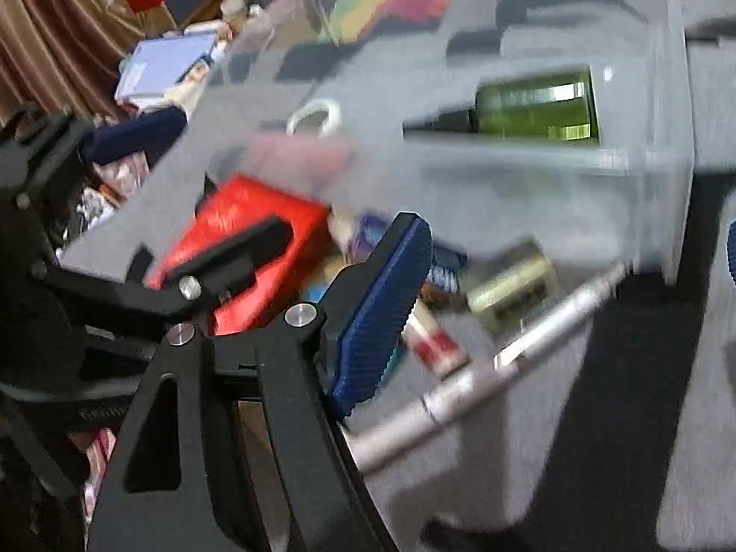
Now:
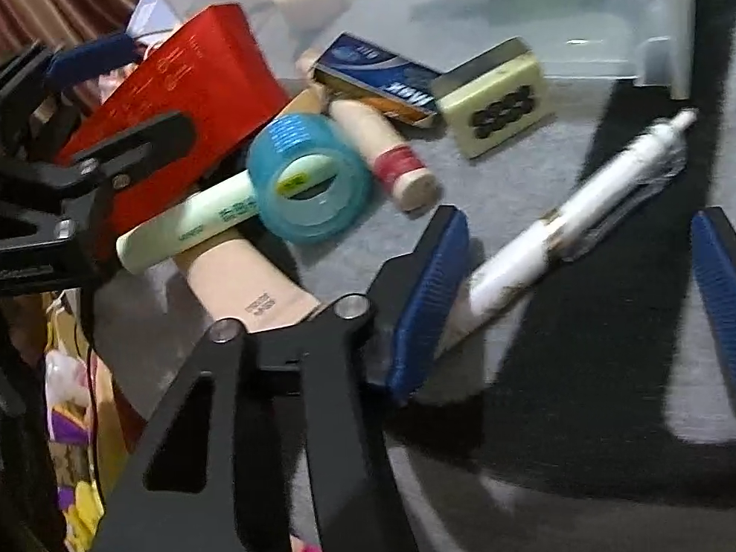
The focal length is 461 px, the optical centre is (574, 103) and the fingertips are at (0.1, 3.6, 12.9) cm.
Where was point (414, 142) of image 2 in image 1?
[443, 316]
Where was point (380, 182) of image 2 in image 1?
[418, 356]
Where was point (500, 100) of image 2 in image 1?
[519, 298]
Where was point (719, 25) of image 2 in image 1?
[706, 207]
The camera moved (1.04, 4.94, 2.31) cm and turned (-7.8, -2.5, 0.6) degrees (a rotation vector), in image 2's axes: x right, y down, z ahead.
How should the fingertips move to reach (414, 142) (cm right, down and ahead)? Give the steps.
Same point in image 1: (443, 316)
Lens distortion: too large to triangulate
Estimated depth ≈ 15.6 cm
Right of the camera ≈ -5.7 cm
Down from the camera ≈ 1.4 cm
From the fingertips = (right, down, depth) − fingertips = (-5.7, 1.4, 15.6) − (0.1, 3.6, 12.9) = (-5.8, -2.2, 2.7) cm
Would closing now pinch that exact spot? no
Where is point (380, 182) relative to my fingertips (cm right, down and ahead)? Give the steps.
Same point in image 1: (418, 356)
Lens distortion: too large to triangulate
Estimated depth ≈ 13.3 cm
Right of the camera ≈ -6.0 cm
Down from the camera ≈ 2.5 cm
From the fingertips = (right, down, depth) − fingertips = (-6.0, 2.5, 13.3) − (0.1, 3.6, 12.9) = (-6.1, -1.1, 0.4) cm
Would closing now pinch that exact spot? no
